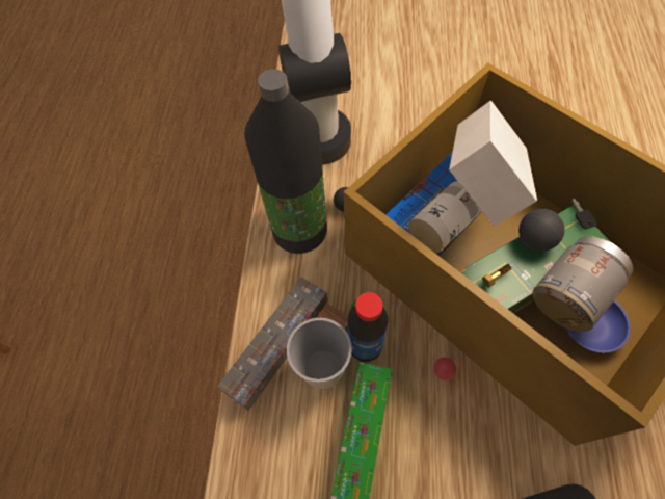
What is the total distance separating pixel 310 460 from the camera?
627 mm

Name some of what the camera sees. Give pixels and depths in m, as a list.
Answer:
- ball (541, 230): 0.629 m
- bolt (496, 276): 0.643 m
- jar (583, 283): 0.577 m

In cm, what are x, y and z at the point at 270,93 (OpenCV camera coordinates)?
(-6.3, -16.0, 50.3)

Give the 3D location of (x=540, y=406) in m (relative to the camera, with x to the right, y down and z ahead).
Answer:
(0.262, 0.198, 0.619)

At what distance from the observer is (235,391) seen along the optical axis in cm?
63.5

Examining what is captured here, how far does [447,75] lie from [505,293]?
47.5 centimetres

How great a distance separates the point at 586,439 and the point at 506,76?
1.583 ft

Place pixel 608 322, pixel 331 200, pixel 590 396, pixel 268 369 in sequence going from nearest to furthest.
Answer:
pixel 590 396 → pixel 268 369 → pixel 608 322 → pixel 331 200

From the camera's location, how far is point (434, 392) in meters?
0.66

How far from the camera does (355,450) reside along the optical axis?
1.955 ft

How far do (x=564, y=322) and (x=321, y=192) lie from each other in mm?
352

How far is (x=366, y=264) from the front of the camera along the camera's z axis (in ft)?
2.38

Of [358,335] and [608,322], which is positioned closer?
[358,335]

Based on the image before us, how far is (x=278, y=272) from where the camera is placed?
29.49 inches

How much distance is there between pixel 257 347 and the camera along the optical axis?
66.0 centimetres

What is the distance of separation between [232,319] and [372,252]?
3.491 ft

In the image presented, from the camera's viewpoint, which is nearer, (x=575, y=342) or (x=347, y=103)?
(x=575, y=342)

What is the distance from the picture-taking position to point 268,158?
1.826 feet
